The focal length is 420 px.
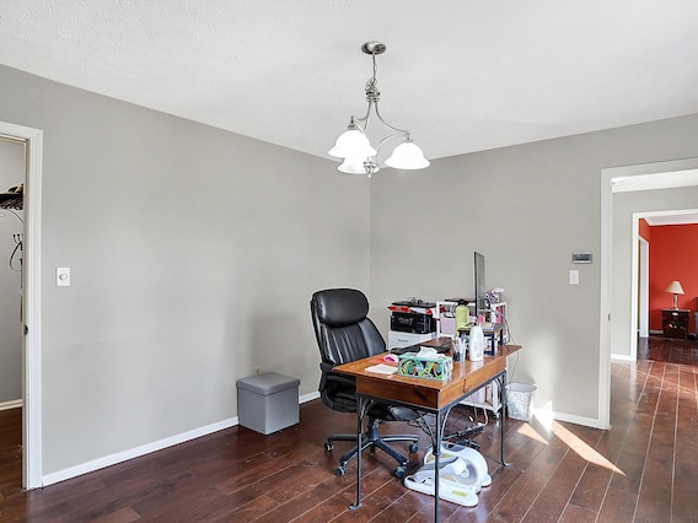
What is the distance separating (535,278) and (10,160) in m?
4.96

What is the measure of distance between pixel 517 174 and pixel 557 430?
2226 millimetres

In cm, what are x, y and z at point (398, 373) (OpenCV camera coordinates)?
(26, 59, 221)

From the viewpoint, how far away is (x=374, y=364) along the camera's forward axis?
2.48 m

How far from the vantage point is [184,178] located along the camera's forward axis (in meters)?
3.27

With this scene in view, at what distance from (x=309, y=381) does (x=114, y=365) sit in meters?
1.89

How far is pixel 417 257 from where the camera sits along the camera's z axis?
4.56 metres

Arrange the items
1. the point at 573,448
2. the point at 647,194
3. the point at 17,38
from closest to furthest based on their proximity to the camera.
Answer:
the point at 17,38 → the point at 573,448 → the point at 647,194

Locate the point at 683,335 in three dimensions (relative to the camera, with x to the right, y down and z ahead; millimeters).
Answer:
(6048, 1342, 7566)

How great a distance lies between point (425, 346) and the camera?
2.70m

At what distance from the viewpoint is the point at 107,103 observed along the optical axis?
2.86 metres

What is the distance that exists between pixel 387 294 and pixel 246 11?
3387 millimetres

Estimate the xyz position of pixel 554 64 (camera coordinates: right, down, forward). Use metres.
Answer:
(1.15, -1.10, 2.34)

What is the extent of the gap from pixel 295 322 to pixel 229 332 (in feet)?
2.49

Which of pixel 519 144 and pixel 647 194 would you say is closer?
pixel 519 144

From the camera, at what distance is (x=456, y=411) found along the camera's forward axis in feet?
12.7

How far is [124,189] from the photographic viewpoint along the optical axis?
2.95m

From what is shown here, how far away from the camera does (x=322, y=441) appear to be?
3226 mm

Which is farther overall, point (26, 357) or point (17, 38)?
point (26, 357)

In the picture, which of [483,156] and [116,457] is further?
[483,156]

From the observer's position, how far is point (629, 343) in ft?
19.2

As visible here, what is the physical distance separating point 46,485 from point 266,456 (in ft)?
4.27

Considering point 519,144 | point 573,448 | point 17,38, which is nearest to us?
point 17,38
